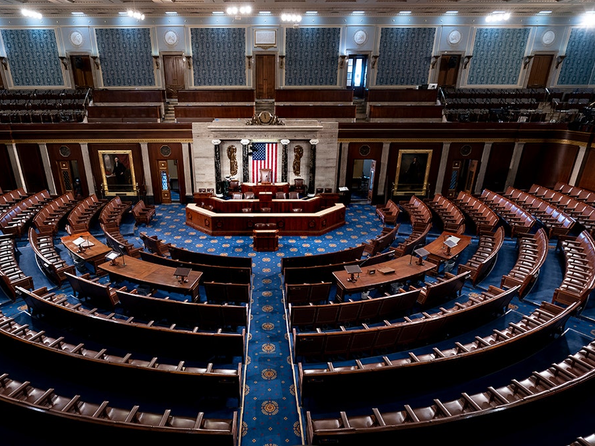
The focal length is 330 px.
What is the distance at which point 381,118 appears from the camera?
1605cm

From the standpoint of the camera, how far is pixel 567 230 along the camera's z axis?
35.6ft

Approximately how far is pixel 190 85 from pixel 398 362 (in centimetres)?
1697

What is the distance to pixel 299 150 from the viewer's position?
15.2m

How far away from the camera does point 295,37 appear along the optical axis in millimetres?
17261

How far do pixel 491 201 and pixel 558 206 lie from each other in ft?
6.47

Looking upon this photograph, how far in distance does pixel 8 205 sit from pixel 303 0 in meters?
14.8

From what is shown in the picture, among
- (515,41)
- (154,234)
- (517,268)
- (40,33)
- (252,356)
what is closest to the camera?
(252,356)

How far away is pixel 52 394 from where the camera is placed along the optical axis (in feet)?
12.5

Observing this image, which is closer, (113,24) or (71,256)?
(71,256)

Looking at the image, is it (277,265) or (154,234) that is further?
(154,234)

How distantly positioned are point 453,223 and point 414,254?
3.19 m

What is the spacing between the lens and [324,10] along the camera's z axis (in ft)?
54.3

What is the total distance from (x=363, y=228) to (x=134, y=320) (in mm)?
8845

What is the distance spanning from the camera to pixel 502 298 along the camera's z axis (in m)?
6.80

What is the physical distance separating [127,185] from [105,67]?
6877mm

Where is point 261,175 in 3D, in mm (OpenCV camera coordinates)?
(-1741, -2196, 15238)

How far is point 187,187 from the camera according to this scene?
15298 mm

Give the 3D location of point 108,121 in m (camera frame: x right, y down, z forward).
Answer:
(-8.86, -4.74, 14.57)

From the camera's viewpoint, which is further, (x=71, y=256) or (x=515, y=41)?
(x=515, y=41)

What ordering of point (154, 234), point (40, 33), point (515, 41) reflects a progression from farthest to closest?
point (515, 41), point (40, 33), point (154, 234)

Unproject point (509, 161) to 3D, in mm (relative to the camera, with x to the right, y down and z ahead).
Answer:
(9516, -2797, 16270)

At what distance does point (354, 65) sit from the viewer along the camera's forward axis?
18478 millimetres
